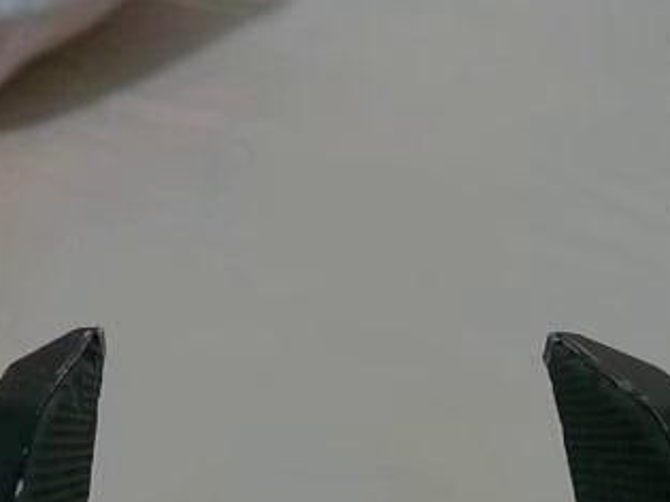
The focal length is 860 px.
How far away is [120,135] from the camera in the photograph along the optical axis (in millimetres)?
365

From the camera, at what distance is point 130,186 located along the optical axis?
1.114ft

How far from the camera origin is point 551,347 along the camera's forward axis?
114 millimetres

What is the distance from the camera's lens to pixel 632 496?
0.090 m

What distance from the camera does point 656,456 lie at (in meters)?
0.085

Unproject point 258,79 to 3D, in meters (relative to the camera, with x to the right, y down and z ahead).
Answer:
(-0.037, -0.082, 0.412)

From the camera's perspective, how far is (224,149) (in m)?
0.365

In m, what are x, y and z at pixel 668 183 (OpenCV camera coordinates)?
(0.137, -0.028, 0.372)

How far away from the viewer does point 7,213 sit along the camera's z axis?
0.321 metres

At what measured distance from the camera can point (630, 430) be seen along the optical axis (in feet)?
0.297

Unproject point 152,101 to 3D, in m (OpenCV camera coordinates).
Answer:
(-0.083, -0.068, 0.388)

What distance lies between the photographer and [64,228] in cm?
31.7
